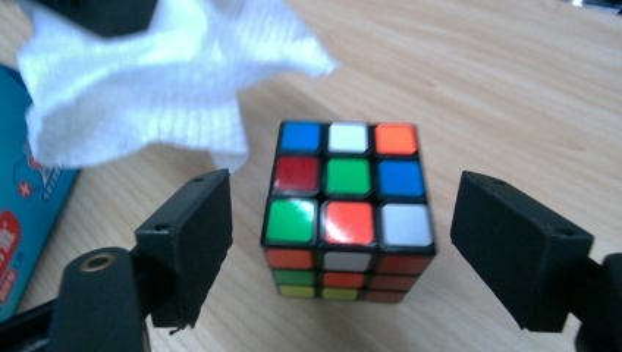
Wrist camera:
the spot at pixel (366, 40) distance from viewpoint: 26.6 centimetres
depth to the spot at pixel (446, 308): 14.0 centimetres
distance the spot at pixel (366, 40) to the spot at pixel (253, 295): 22.0 centimetres
